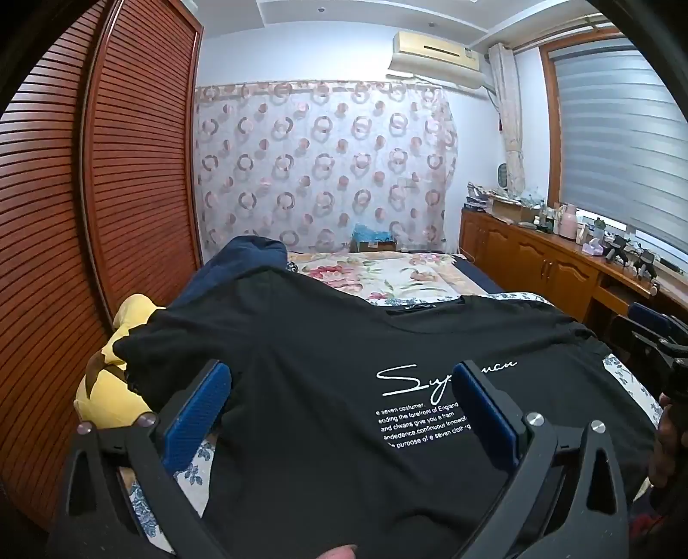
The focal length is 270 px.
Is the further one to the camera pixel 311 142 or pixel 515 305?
pixel 311 142

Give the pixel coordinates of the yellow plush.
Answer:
(107,400)

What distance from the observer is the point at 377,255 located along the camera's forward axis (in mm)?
1579

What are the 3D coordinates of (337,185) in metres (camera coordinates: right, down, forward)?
(-0.025, -0.802, 2.020)

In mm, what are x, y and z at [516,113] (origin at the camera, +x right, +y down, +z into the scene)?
(1486, -1454, 1497)

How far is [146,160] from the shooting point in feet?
2.179

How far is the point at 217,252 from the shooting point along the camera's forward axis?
2092mm

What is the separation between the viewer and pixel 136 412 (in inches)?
7.10

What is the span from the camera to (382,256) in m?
1.541

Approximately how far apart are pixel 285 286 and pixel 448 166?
2.210m

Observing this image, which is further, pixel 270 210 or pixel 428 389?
pixel 270 210

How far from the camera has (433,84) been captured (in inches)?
66.64

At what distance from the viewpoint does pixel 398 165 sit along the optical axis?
78.21 inches

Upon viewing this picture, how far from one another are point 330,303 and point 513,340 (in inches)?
10.37

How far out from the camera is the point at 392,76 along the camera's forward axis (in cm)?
166.1

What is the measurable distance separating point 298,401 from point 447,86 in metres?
2.590

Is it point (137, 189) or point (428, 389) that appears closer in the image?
point (428, 389)

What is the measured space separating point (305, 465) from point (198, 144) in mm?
2303
